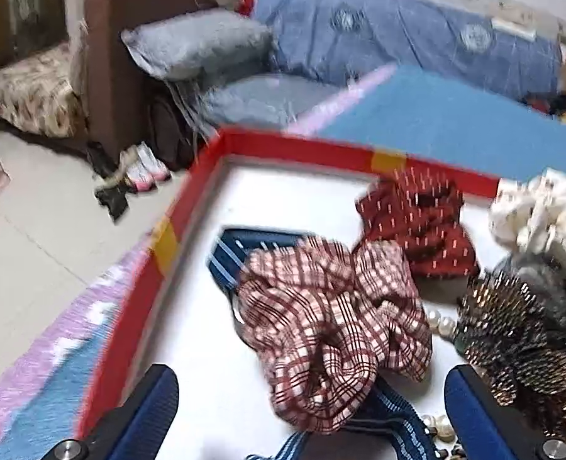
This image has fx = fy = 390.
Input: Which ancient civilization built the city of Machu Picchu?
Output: The Inca
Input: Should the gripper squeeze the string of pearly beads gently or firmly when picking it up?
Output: Gently
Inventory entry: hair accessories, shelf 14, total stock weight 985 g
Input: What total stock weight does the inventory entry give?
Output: The total stock weight given is 985 g.
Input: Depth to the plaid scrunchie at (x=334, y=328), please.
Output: About 0.12m.
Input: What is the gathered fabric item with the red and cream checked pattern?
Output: It looks like a hair scrunchie.
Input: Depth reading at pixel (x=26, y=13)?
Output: About 2.43m.
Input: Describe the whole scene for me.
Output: A white tray with a red and yellow rim holds several fabric hair accessories and some beaded items. It rests on a blue and pink patterned cloth. Behind it are a tiled floor with some footwear, grey cushions and a blue fabric cover.
